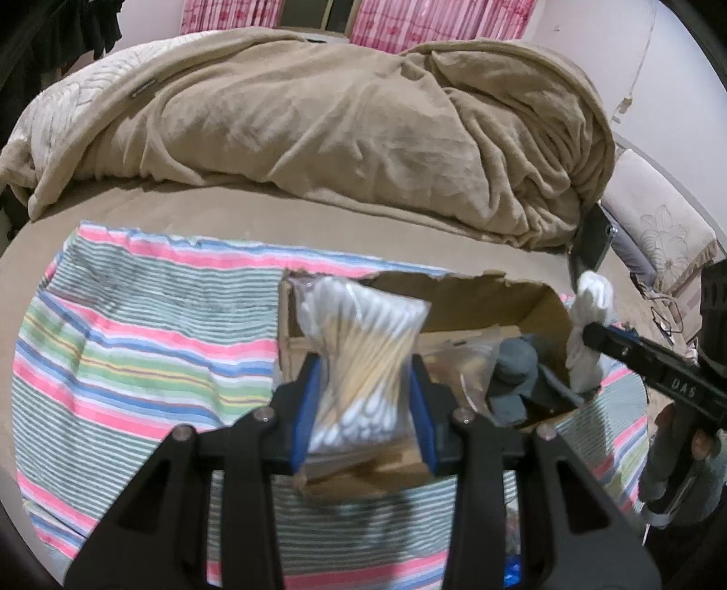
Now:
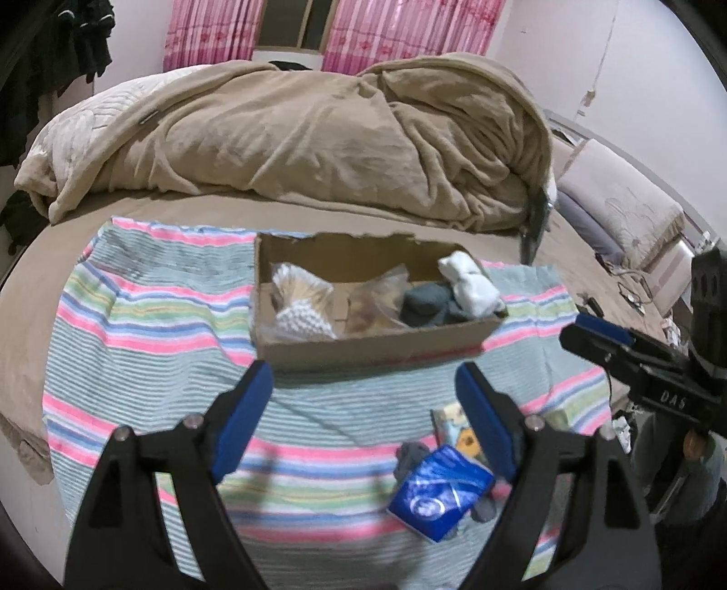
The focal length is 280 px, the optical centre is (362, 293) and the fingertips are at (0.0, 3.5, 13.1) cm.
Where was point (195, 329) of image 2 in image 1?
[190, 410]
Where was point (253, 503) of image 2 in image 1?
out of view
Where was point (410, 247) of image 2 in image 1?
[497, 290]
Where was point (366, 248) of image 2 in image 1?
[443, 291]
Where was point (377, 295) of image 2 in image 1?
[462, 368]
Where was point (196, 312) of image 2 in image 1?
[191, 380]
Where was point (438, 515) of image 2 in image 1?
out of view
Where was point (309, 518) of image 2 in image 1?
out of view
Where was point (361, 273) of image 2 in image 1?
[431, 323]
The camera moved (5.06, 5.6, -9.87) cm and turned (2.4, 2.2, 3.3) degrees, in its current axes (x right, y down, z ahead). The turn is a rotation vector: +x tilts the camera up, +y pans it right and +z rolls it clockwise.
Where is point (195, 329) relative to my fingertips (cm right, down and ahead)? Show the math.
In image 1: (190, 410)
Lens distortion: too large to triangulate
Estimated depth: about 23.5 cm
Right of the camera: about -16.2 cm
Down from the camera: about 3.5 cm
Offset = (right, down, depth) - fingertips = (-16.2, 3.5, 23.5) - (0.0, 3.5, 13.1) = (-16.2, 0.0, 10.4) cm
Between the fingers? no
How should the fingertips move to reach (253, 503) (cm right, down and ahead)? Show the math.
In image 1: out of view, so can't triangulate
Estimated depth: about 13.8 cm
Right of the camera: about -7.3 cm
Down from the camera: about 14.2 cm
Offset = (right, down, depth) - fingertips = (-7.3, 14.2, 13.8) - (0.0, 3.5, 13.1) = (-7.3, 10.7, 0.7) cm
Between the fingers? no
